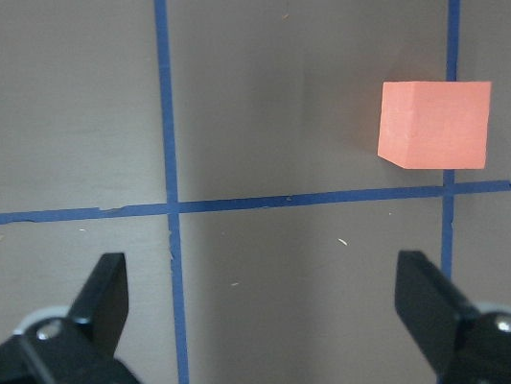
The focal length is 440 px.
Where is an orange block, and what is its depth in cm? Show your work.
Pixel: (434, 122)
Opposite edges: (380, 125), (487, 125)
Size in the image = 487 − 380 = 107 px
Actual size ≈ 7.7 cm
Depth = focal length × actual size ÷ size in the image = 440 × 7.7 ÷ 107 = 31.7 cm
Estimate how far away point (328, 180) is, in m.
0.376
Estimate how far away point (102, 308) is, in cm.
11.1
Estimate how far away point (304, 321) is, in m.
0.388
